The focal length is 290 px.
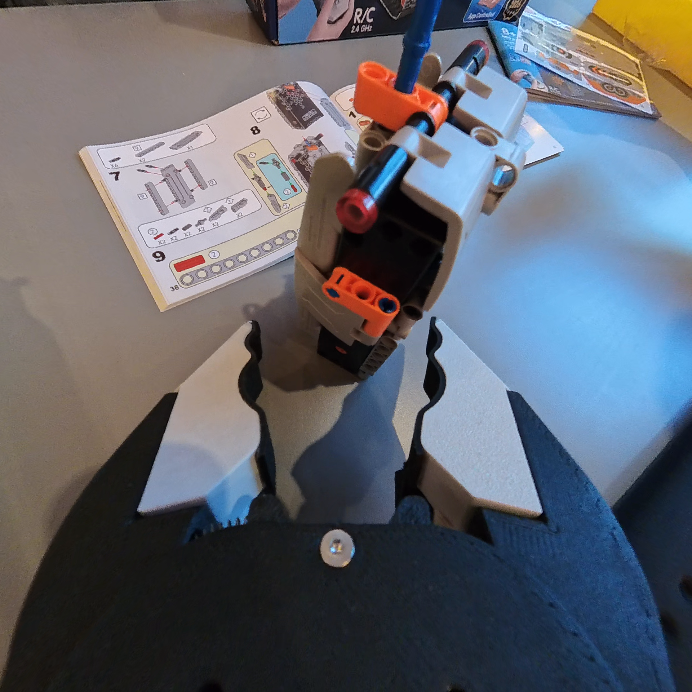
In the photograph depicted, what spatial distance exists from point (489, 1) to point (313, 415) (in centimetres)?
47.2

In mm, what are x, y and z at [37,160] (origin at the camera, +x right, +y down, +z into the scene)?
(-184, -111, 174)

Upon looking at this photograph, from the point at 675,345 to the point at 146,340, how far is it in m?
0.343

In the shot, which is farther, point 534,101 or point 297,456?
point 534,101

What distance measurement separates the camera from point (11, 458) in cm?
12.1

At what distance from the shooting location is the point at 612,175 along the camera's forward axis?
0.273 metres

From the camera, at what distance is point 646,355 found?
200 millimetres

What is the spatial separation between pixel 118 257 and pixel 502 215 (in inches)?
10.32

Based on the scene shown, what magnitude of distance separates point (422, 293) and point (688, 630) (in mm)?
183

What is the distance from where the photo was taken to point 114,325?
0.483 feet

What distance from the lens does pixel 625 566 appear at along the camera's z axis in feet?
0.167

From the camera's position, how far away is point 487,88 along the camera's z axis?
75 mm

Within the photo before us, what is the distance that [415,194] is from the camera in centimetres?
5.8

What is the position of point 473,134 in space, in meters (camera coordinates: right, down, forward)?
(0.030, -0.050, 0.068)

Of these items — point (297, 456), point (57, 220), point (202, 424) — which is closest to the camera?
point (202, 424)

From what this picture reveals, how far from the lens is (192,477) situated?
0.065 metres

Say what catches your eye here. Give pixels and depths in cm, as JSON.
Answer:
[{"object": "brick model", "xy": [389, 232], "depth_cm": 6.8}]
